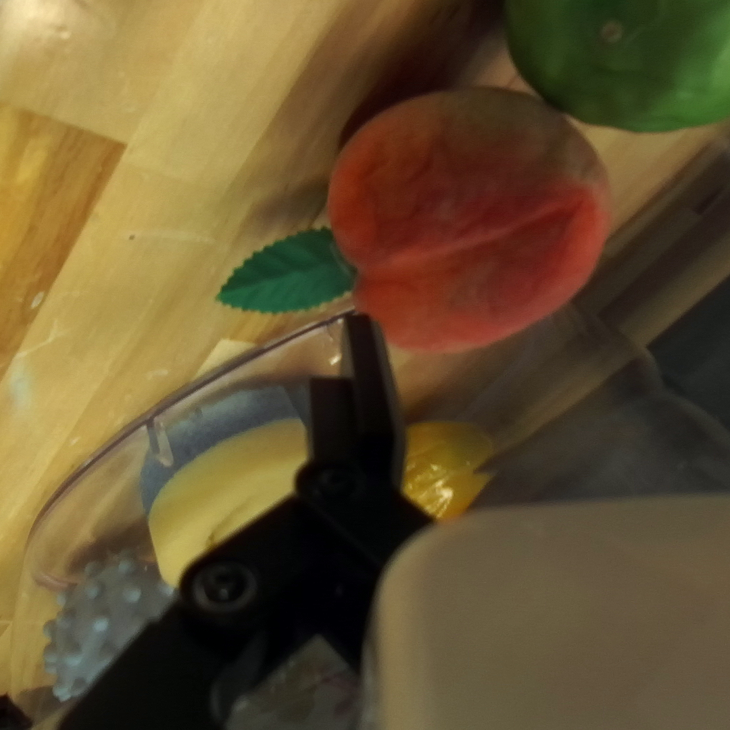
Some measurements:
<question>With the gripper opened to 1 in, will the peach fit between the fingers?</question>
<answer>nope</answer>
